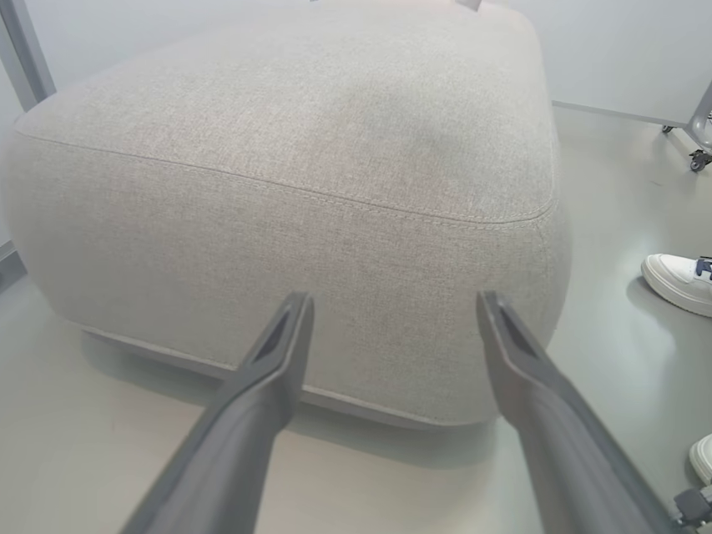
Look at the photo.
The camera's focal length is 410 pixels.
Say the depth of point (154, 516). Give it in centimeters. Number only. 5.7
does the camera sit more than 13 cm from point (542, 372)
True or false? false
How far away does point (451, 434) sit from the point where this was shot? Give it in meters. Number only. 0.486
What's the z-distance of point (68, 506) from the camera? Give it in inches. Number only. 17.5
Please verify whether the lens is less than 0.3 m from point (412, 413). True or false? false
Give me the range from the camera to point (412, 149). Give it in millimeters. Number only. 311
